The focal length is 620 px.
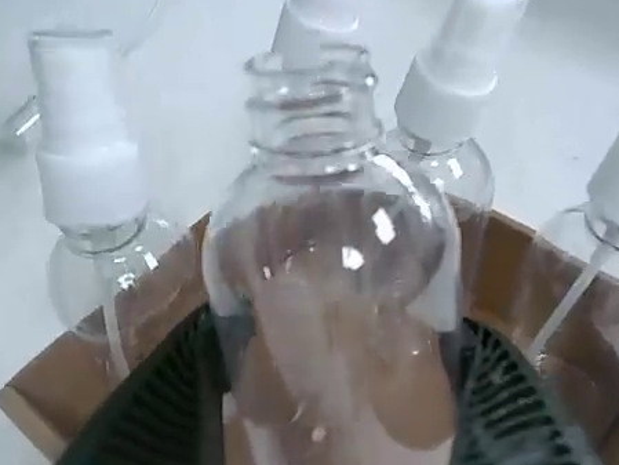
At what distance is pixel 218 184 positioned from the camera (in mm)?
308

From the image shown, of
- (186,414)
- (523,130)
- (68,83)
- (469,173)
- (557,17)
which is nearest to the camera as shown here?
(186,414)

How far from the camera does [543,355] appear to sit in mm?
173

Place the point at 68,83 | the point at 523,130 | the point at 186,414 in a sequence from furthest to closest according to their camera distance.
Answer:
1. the point at 523,130
2. the point at 68,83
3. the point at 186,414

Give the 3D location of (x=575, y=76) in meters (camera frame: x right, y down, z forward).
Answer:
(0.151, -0.089, 0.344)

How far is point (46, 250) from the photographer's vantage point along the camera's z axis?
287 mm

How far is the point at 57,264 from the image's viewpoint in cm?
16.4

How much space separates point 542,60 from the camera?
35.6 cm

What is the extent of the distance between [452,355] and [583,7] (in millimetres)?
357

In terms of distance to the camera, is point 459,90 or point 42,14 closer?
point 459,90

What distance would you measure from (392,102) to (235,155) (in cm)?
9.1

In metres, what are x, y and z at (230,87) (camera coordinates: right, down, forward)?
(-0.044, -0.082, 0.357)

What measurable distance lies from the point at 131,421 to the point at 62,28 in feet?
1.218

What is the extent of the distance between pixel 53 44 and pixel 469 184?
10.6cm

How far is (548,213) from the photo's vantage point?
28.1 centimetres

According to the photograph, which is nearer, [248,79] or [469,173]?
[469,173]

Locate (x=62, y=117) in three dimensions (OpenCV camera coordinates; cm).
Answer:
(-5.1, -2.4, 13.4)

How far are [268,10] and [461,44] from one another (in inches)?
11.61

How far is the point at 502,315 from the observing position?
24.5 cm

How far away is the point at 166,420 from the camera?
0.323 ft

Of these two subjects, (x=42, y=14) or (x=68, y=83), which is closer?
(x=68, y=83)

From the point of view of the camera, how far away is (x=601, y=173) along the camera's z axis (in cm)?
13.4

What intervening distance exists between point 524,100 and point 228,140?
0.162m
